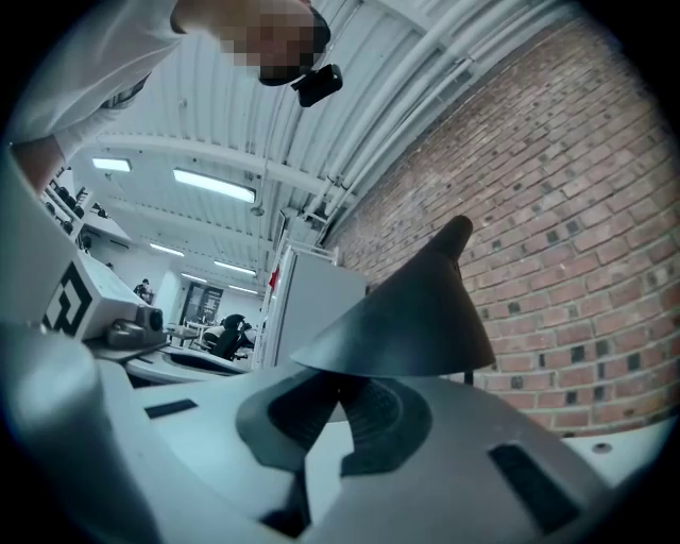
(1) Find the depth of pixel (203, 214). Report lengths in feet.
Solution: 8.4 feet
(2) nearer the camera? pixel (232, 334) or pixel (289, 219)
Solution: Pixel (232, 334)
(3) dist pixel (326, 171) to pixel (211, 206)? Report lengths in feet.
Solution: 7.5 feet
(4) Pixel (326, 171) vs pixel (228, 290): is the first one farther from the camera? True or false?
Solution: False
